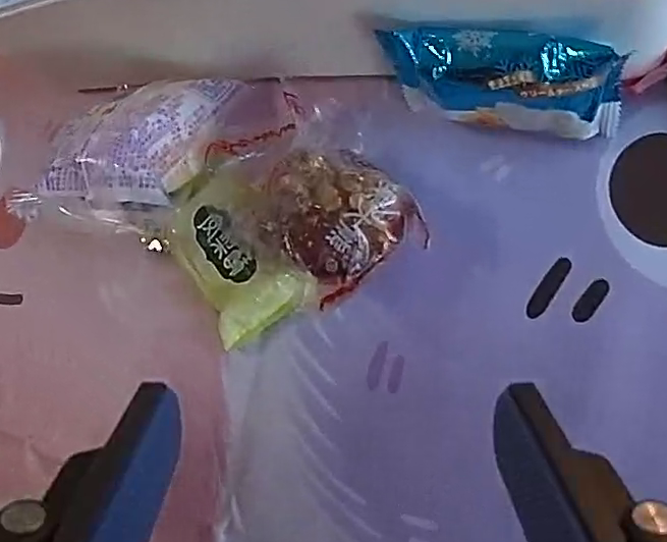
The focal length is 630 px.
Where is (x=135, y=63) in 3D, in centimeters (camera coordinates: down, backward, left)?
(-9.0, -25.2, 8.7)

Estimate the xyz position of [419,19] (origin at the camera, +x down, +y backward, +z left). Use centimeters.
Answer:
(-7.7, -18.0, -2.6)

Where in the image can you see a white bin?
(230, 6)

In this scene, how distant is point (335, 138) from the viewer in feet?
0.76

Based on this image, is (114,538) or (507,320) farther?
(507,320)

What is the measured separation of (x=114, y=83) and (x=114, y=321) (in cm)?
11.7

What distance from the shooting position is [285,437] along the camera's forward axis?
218mm

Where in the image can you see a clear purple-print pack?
(130, 152)

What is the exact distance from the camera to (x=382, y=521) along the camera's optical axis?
0.648 feet

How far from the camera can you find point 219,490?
0.729 feet

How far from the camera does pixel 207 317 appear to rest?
0.790ft

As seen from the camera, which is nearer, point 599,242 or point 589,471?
point 589,471

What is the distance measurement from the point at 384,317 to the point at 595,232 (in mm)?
77

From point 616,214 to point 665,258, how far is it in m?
0.02

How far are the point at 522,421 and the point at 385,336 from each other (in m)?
0.11

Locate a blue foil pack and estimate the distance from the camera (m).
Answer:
[504,79], 0.171 m

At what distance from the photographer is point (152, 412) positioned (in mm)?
109

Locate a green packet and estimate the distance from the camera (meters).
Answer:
[230,258], 0.221 meters

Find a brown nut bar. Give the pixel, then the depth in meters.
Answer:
(342, 213), 0.189 meters

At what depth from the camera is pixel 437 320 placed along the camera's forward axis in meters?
0.21

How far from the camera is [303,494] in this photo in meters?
0.21
